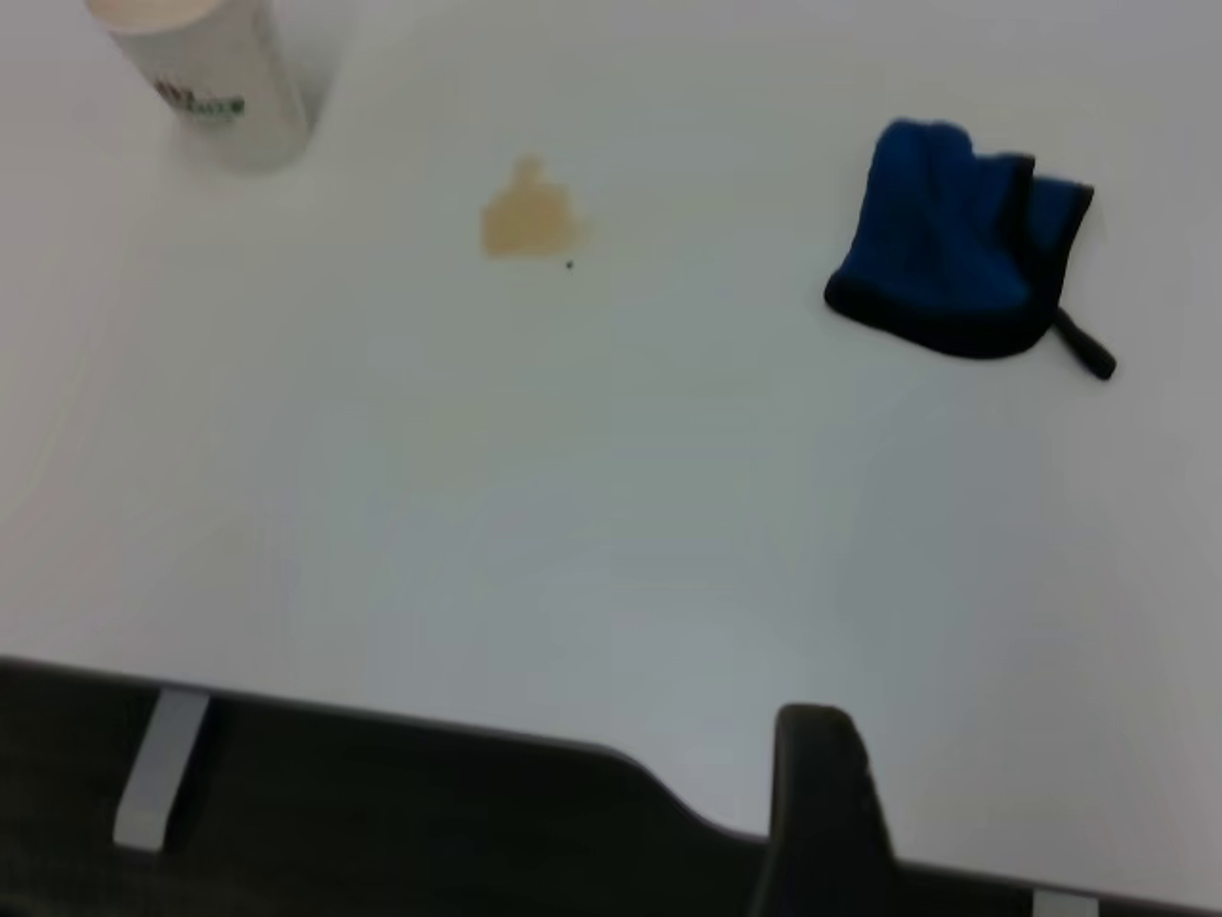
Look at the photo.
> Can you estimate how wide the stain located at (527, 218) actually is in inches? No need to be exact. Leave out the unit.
2
